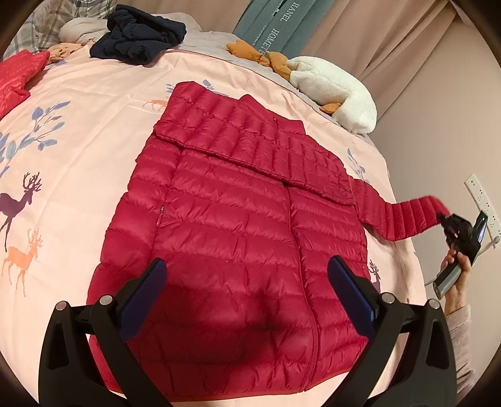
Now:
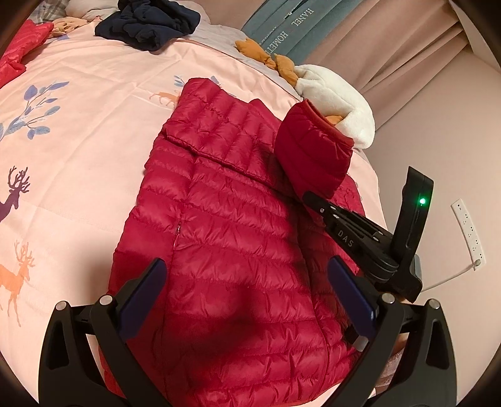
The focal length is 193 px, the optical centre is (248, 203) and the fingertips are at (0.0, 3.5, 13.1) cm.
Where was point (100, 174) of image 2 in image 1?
[98, 171]
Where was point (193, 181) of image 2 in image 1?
[178, 169]
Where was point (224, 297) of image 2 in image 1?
[201, 269]
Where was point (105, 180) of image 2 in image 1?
[101, 175]
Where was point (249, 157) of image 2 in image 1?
[234, 146]
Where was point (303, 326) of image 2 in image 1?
[287, 303]
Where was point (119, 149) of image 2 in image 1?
[114, 151]
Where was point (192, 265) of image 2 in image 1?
[173, 240]
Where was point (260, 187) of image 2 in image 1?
[246, 171]
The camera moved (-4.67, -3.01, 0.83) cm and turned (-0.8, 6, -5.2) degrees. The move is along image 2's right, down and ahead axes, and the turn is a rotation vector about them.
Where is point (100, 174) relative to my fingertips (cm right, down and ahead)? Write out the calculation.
Match in image 1: (98, 171)
Lens distortion: too large to triangulate
Depth ≈ 16.5 cm
Right of the camera ≈ -16.3 cm
Down from the camera ≈ -3.2 cm
From the fingertips = (right, down, depth) - fingertips = (-16.3, -3.2, 16.5) - (0.0, 3.5, 13.1) = (-16.3, -6.7, 3.4) cm
Between the fingers? no
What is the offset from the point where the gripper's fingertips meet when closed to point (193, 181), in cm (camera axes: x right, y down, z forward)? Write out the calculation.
Match in image 1: (178, 169)
Lens distortion: too large to triangulate
Depth ≈ 21.4 cm
Right of the camera = (x - centre x) × depth / focal length = (193 - 248) × 21.4 / 193 = -6.1 cm
Down from the camera = (y - centre y) × depth / focal length = (181 - 203) × 21.4 / 193 = -2.4 cm
From the fingertips = (right, down, depth) - fingertips = (-6.1, -2.4, 21.4) - (0.0, 3.5, 13.1) = (-6.1, -5.9, 8.3) cm
Between the fingers? no
